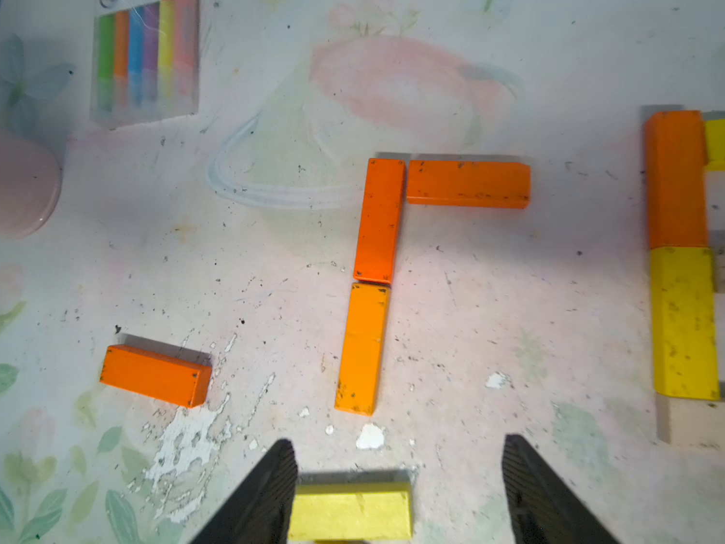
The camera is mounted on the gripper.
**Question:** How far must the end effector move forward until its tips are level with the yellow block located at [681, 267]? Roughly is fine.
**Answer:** Roughly 0.13 meters.

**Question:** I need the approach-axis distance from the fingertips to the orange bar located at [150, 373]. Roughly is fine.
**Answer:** Around 0.14 meters forward.

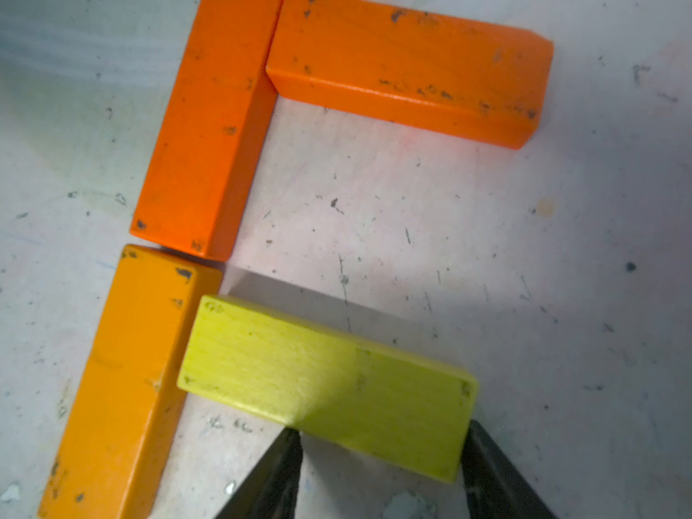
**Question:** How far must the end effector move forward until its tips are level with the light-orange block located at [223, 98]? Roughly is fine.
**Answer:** Roughly 0.05 meters.

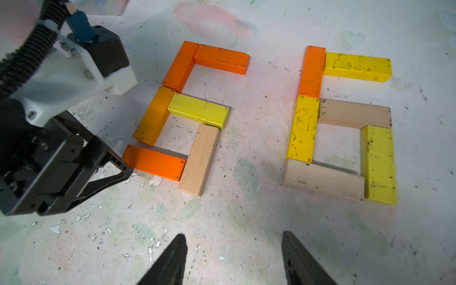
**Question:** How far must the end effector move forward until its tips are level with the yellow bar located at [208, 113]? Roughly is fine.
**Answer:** Roughly 0.17 meters.

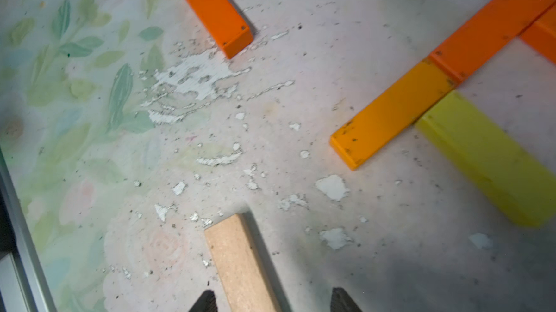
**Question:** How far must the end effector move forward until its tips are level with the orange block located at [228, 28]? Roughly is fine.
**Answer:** Roughly 0.16 meters.

